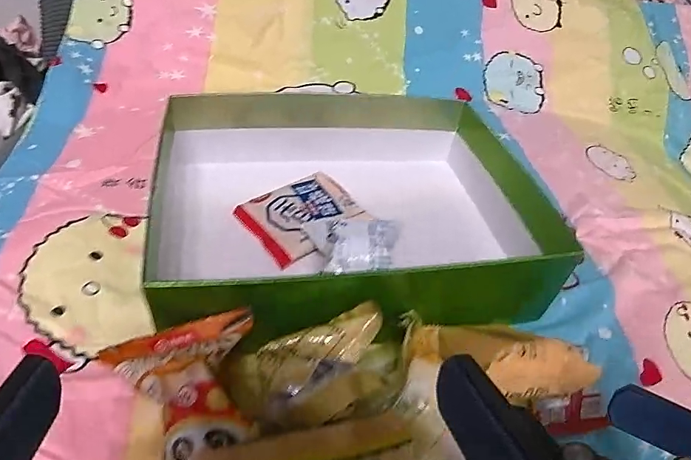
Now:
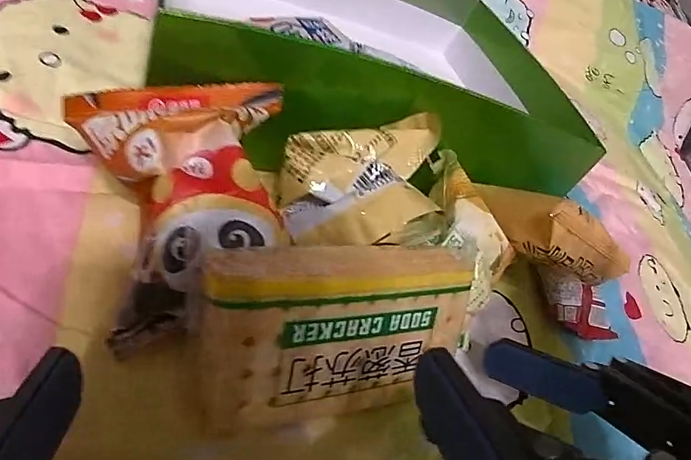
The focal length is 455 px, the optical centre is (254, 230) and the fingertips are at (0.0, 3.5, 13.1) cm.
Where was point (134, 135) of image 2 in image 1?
[143, 379]
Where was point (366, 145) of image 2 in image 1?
[321, 340]
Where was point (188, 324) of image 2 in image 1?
out of view
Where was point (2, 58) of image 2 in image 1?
[55, 295]
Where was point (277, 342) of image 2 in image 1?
out of view
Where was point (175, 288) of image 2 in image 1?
out of view
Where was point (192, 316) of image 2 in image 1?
out of view
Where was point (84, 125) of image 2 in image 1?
[114, 368]
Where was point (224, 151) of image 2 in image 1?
[201, 384]
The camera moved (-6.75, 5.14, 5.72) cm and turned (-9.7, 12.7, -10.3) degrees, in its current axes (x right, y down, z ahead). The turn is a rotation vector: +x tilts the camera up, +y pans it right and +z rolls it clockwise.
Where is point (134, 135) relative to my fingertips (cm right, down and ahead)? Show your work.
Same point in image 1: (143, 379)
Lens distortion: too large to triangulate
Estimated depth ≈ 13.6 cm
Right of the camera ≈ -3.7 cm
Down from the camera ≈ -3.0 cm
Offset = (right, down, depth) - fingertips = (-3.7, -3.0, 13.6) - (0.0, 3.5, 13.1) = (-3.7, -6.5, 0.5) cm
Between the fingers? no
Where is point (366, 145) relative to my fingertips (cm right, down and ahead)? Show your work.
Same point in image 1: (321, 340)
Lens distortion: small
Corrected for the turn = (321, 340) rotated by (9.7, -12.7, 10.3) degrees = (206, 262)
Shift in x = 206 - 366 = -160 px
Pixels from centre = 206 - 254 = -48 px
Depth = (focal length × move right - pixels from centre × move ahead) / shift = (455 × (-6.75) - (-48) × 5.72) / (-160) = (-3071.25 - (-274.56)) / (-160) = -2796.69 / (-160) = 17.5 cm
Right of the camera ≈ 4.5 cm
Down from the camera ≈ -3.4 cm
Offset = (right, down, depth) - fingertips = (4.5, -3.4, 17.5) - (0.0, 3.5, 13.1) = (4.5, -6.9, 4.4) cm
Between the fingers? no
